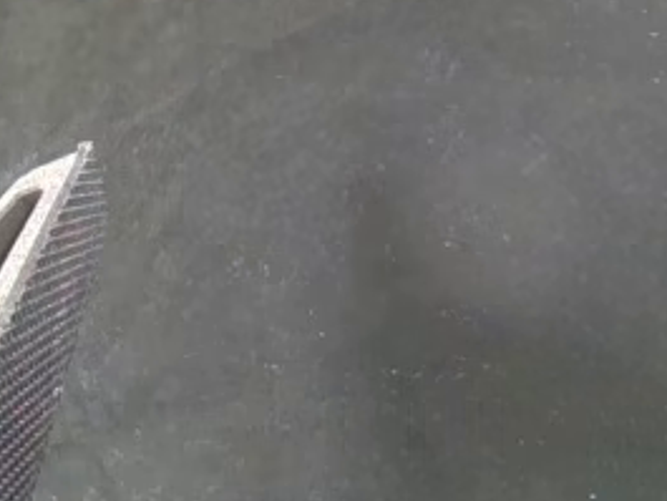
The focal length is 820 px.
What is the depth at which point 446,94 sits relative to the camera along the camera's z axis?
0.219m

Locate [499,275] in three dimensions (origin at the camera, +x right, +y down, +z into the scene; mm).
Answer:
(41, 6, 202)

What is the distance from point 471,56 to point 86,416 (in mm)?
136

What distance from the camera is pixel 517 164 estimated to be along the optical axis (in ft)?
0.695

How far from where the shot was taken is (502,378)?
0.194 metres

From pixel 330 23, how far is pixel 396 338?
9.1cm

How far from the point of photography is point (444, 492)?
7.33 inches

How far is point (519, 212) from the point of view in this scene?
0.208 m

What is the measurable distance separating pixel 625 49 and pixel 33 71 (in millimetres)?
163

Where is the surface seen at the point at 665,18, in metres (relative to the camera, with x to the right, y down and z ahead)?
(0.093, -0.065, 0.226)

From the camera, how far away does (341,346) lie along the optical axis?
0.198 meters

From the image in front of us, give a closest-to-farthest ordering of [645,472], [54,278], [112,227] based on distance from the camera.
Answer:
[54,278], [645,472], [112,227]

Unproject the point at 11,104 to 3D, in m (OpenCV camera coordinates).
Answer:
(-0.087, -0.040, 0.220)

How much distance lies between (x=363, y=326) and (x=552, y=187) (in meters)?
0.061

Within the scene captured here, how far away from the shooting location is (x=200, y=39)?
0.226 m

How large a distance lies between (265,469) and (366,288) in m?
0.049

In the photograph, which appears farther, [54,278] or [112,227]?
[112,227]

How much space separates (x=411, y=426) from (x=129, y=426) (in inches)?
2.58

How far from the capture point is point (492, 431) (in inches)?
7.49

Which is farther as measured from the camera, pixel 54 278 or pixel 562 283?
pixel 562 283

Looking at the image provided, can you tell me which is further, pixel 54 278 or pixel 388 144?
pixel 388 144

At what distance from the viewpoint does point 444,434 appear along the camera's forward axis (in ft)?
0.624

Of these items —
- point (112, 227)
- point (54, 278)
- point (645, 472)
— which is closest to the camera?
point (54, 278)
